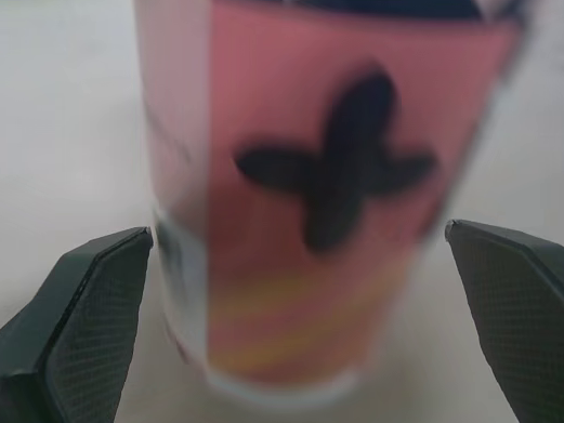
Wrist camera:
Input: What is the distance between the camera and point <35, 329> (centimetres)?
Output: That's 5.8 cm.
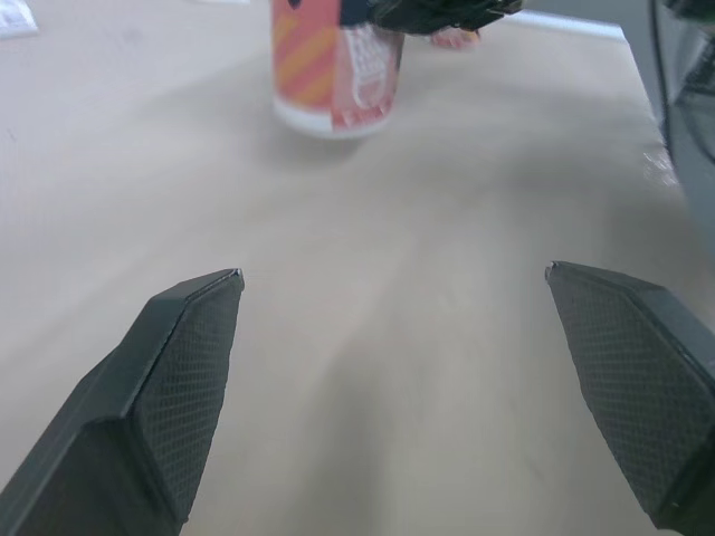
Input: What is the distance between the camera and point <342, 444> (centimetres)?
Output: That's 15.0 cm.
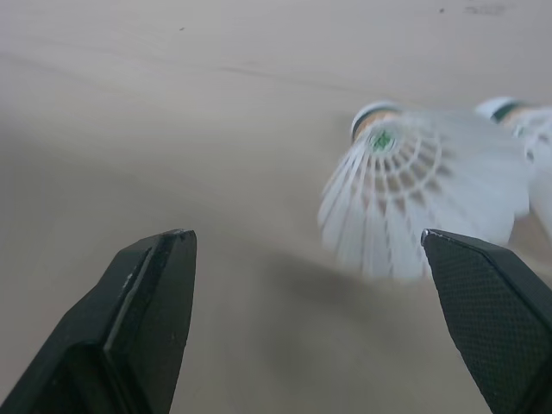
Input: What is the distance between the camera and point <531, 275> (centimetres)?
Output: That's 6.8 cm.
